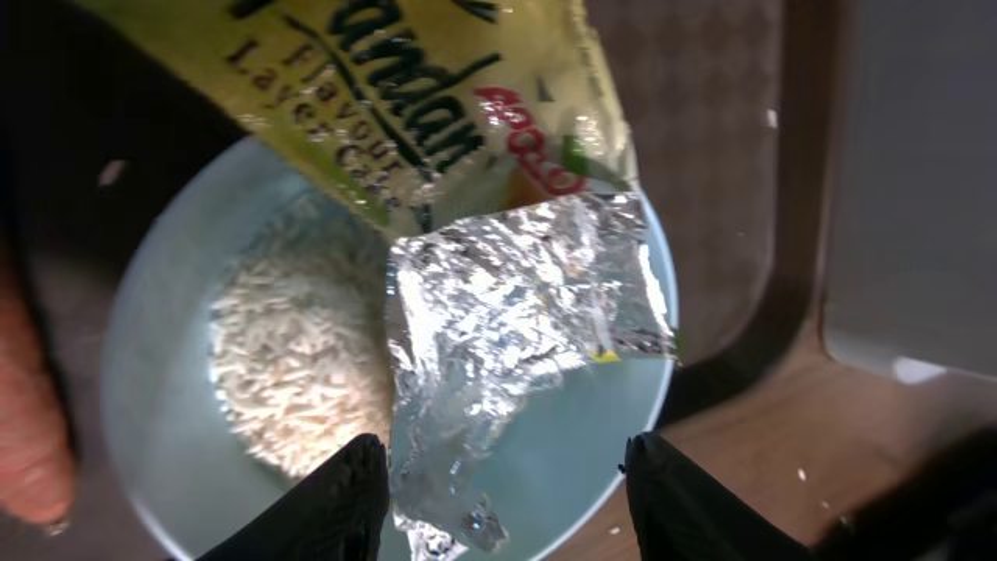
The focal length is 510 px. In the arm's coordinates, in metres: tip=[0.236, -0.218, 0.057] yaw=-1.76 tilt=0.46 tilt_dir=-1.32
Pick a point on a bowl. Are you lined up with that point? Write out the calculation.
Bowl: pixel (198, 488)
Where the gripper would land: (412, 342)
Gap right in the image: about -0.055 m
Gap up in the image: about -0.014 m
Image right, in the arm's axes = (cos(yaw), sin(yaw)) = (cos(-1.76), sin(-1.76)) = (-0.188, -0.982)
Image up, in the arm's axes = (-sin(yaw), cos(yaw)) = (0.982, -0.188)
Move = gap right * image right + gap up * image up = -0.055 * (-0.188, -0.982) + (-0.014) * (0.982, -0.188) = (-0.003, 0.057) m
Goal = tip + move = (0.236, -0.218) + (-0.003, 0.057) = (0.233, -0.161) m
Length of the move = sqrt((-0.003)^2 + 0.057^2) = 0.057 m
Lined up (within 0.02 m)? 0.057 >= 0.02, so no
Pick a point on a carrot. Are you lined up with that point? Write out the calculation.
Carrot: pixel (36, 457)
Where the gripper would land: (412, 342)
Gap right in the image: about -0.088 m
Gap up in the image: about -0.010 m
Image right, in the arm's axes = (cos(yaw), sin(yaw)) = (cos(-1.76), sin(-1.76)) = (-0.188, -0.982)
Image up, in the arm's axes = (-sin(yaw), cos(yaw)) = (0.982, -0.188)
Move = gap right * image right + gap up * image up = -0.088 * (-0.188, -0.982) + (-0.010) * (0.982, -0.188) = (0.007, 0.088) m
Goal = tip + move = (0.236, -0.218) + (0.007, 0.088) = (0.243, -0.130) m
Length of the move = sqrt(0.007^2 + 0.088^2) = 0.088 m
Lined up (within 0.02 m)? 0.088 >= 0.02, so no
